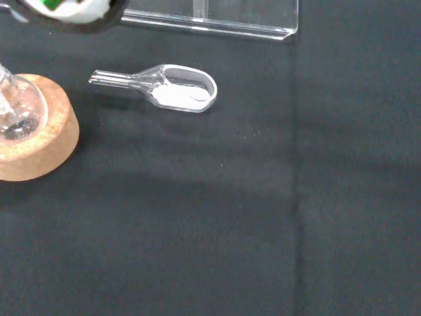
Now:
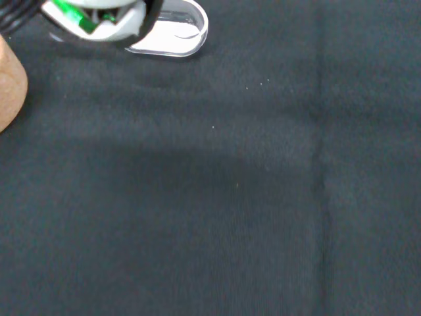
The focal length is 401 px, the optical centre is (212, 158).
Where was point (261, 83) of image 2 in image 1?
[254, 134]
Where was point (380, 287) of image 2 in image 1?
[336, 276]
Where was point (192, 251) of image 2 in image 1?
[210, 252]
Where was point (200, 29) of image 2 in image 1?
[210, 95]
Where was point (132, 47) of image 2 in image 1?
[159, 102]
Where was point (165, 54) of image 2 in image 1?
[184, 110]
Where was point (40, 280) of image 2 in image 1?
[103, 272]
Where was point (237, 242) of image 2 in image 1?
[241, 246]
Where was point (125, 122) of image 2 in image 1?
[156, 159]
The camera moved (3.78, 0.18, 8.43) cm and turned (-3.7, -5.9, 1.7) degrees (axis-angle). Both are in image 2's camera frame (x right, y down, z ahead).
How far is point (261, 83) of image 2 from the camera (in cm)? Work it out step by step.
Same point in image 1: (254, 134)
Lens distortion: small
Without the rotation = (254, 134) rotated by (3.7, 5.9, -1.7) degrees = (296, 105)
Parallax in x = 296 - 261 = 35 px
Pixels from centre = 296 - 212 = 84 px
Depth = (focal length * move right - pixels from centre * move ahead) / parallax = (401 * 3.78 - 84 * 8.43) / 35 = (1515.78 - 708.12) / 35 = 807.66 / 35 = 23.1 cm
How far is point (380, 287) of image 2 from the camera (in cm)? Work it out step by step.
Same point in image 1: (336, 276)
Lens distortion: small
Without the rotation = (336, 276) rotated by (3.7, 5.9, -1.7) degrees = (384, 248)
Parallax in y = 248 - 287 = -39 px
Pixels from centre = 248 - 158 = 90 px
Depth = (focal length * move down - pixels from centre * move ahead) / parallax = (401 * 0.18 - 90 * 8.43) / (-39) = (72.18 - 758.7) / (-39) = -686.52 / (-39) = 17.6 cm
